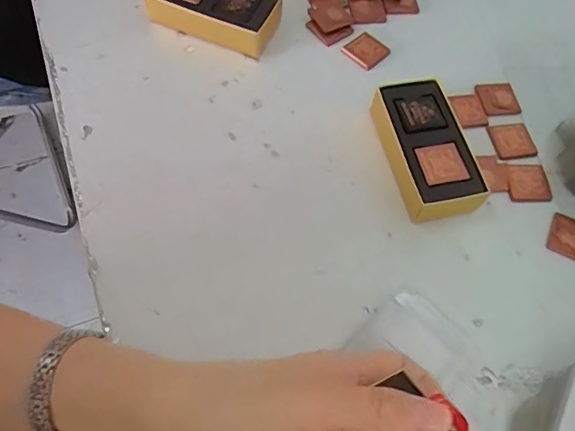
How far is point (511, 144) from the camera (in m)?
0.429
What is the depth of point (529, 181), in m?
0.409
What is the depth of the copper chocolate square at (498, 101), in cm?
44.9
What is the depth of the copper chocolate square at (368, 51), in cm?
46.8
